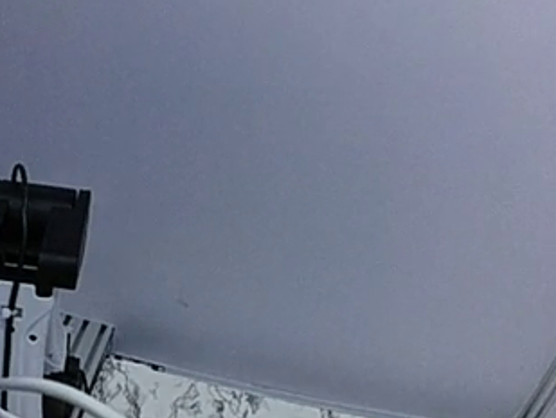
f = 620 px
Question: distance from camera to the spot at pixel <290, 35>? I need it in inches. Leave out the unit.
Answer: 29.5

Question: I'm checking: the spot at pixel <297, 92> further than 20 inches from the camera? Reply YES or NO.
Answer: YES.

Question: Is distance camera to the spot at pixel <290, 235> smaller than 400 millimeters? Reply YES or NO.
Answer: NO.

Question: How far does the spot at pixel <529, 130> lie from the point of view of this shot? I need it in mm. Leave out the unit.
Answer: 792

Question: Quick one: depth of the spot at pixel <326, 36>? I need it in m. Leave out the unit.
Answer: 0.750

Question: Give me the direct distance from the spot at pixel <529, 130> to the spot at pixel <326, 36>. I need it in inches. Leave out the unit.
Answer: 11.9

